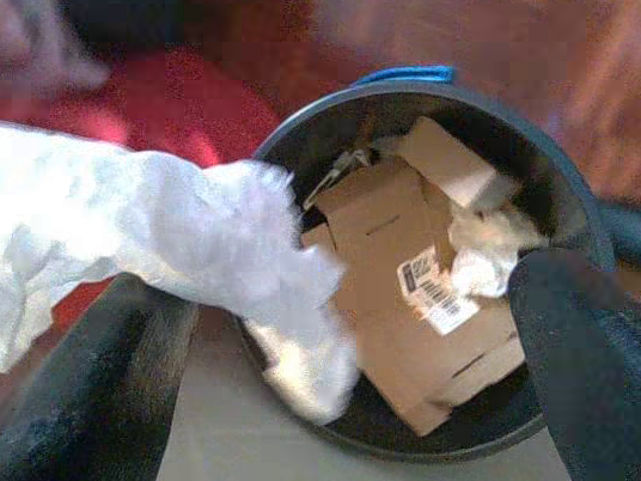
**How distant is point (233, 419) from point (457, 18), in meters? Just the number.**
0.538

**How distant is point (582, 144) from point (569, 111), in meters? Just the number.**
0.041

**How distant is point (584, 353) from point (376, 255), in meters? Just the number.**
0.428

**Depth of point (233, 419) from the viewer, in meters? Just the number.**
0.468

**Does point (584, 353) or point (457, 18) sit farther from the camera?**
point (457, 18)

